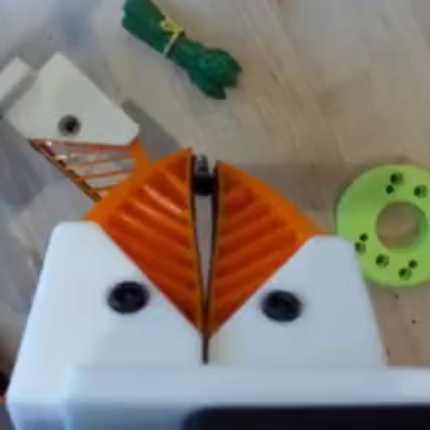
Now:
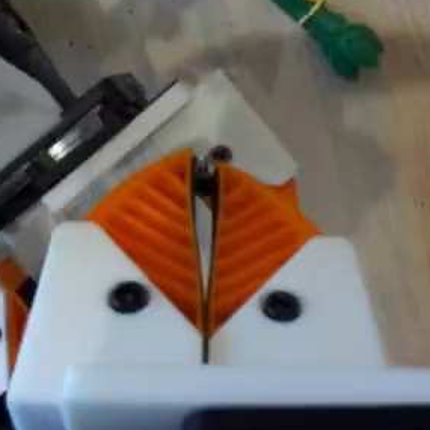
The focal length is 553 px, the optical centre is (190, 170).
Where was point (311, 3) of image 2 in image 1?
[170, 34]
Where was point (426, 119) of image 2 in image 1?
[290, 126]
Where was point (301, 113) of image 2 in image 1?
[180, 135]
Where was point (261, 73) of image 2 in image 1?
[140, 103]
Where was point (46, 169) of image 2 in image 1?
out of view
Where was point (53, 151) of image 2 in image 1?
out of view
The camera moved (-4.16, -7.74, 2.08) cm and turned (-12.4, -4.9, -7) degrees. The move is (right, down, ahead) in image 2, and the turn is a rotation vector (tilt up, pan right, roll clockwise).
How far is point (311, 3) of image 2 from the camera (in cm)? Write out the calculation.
In image 1: (170, 34)
Lens distortion: small
With the camera's turn undone = (170, 34) rotated by (12.4, 4.9, 7) degrees = (244, -101)
Parallax in y = -101 - 3 = -104 px
Pixels from centre = -101 - 170 = -271 px
Depth = (focal length * move down - pixels from centre * move ahead) / parallax = (553 * (-7.74) - (-271) * 2.08) / (-104) = (-4280.22 - (-563.68)) / (-104) = -3716.54 / (-104) = 35.7 cm
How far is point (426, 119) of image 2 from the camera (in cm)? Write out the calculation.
In image 1: (290, 126)
Lens distortion: small
With the camera's turn undone = (290, 126) rotated by (12.4, 4.9, 7) degrees = (357, 16)
Parallax in y = 16 - 119 = -103 px
Pixels from centre = 16 - 170 = -154 px
Depth = (focal length * move down - pixels from centre * move ahead) / parallax = (553 * (-7.74) - (-154) * 2.08) / (-103) = (-4280.22 - (-320.32)) / (-103) = -3959.9 / (-103) = 38.4 cm
